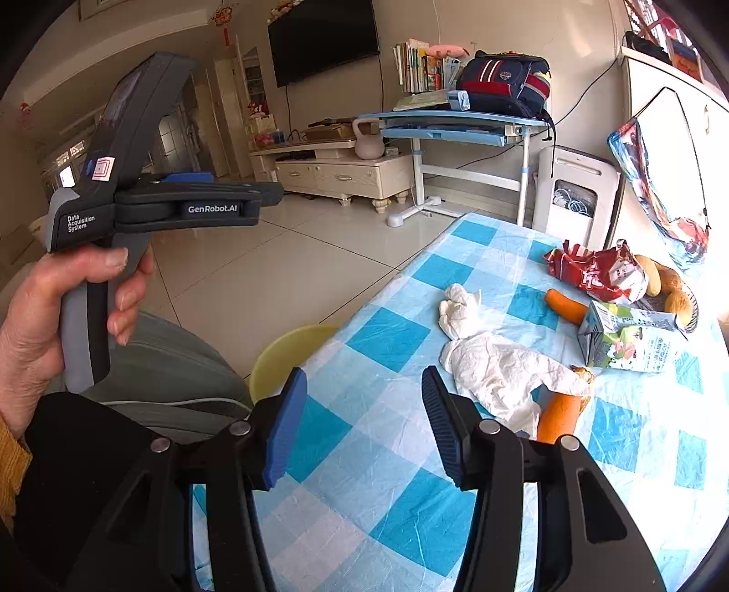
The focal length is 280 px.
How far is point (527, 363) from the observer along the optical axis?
0.592ft

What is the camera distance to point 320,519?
0.437ft

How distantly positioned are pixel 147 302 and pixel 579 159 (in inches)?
85.28

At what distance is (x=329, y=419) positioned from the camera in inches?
7.49

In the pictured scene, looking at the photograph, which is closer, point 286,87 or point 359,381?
point 359,381

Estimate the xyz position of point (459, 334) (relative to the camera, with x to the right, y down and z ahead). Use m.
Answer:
(0.080, 0.024, 0.225)

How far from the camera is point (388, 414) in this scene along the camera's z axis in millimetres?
189

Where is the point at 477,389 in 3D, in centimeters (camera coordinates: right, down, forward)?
(8.1, 6.1, 18.5)

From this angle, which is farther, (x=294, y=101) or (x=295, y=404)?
(x=294, y=101)

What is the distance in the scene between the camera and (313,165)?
1.66 m

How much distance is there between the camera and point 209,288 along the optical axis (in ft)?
3.93

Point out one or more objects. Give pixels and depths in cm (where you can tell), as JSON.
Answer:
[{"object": "red wrapper", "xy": [592, 271], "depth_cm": 24.5}, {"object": "grey chair seat", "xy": [173, 364], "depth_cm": 43.2}, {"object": "blue checked tablecloth", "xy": [387, 337], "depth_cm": 24.5}, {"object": "milk carton", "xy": [624, 339]}]

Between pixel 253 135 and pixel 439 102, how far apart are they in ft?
7.02

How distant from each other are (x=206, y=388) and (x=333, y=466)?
444mm

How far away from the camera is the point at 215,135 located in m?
3.33

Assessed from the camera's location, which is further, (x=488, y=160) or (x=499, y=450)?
(x=488, y=160)

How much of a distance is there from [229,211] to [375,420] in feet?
0.54

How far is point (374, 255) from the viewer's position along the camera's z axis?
1189 mm
